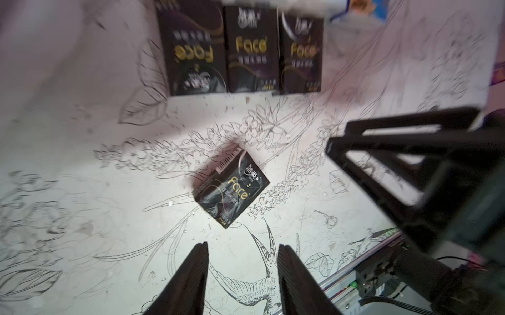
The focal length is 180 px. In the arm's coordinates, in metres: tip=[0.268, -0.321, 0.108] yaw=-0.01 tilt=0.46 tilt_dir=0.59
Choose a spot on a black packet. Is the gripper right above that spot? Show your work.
Black packet: pixel (237, 182)
Spot straight below the gripper: (214, 197)
Error right in the picture: about 0.022 m
Error up in the picture: about 0.011 m
Picture right, in the arm's axes = (cos(yaw), sin(yaw)) = (cos(-0.01), sin(-0.01)) = (1.000, -0.010)
Picture up, in the arm's axes = (-sin(yaw), cos(yaw)) = (0.010, 1.000)
Move = error right * picture right + error up * picture up = 0.022 * (1.000, -0.010) + 0.011 * (0.010, 1.000) = (0.022, 0.011) m
Goal = tip + move = (0.268, -0.321) + (0.022, 0.011) = (0.290, -0.310) m
Distance to move = sqrt(0.022^2 + 0.011^2) = 0.025 m
Lined up (within 0.02 m)? 0.025 >= 0.02, so no
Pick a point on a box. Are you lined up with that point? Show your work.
Box: pixel (251, 23)
Spot straight below the gripper: (214, 197)
Error right in the picture: about 0.034 m
Error up in the picture: about 0.133 m
Picture right, in the arm's axes = (cos(yaw), sin(yaw)) = (cos(-0.01), sin(-0.01)) = (1.000, -0.010)
Picture up, in the arm's axes = (-sin(yaw), cos(yaw)) = (0.010, 1.000)
Move = error right * picture right + error up * picture up = 0.034 * (1.000, -0.010) + 0.133 * (0.010, 1.000) = (0.035, 0.133) m
Goal = tip + move = (0.268, -0.321) + (0.035, 0.133) = (0.303, -0.188) m
Distance to move = sqrt(0.035^2 + 0.133^2) = 0.138 m
Lined up (within 0.02 m)? 0.138 >= 0.02, so no
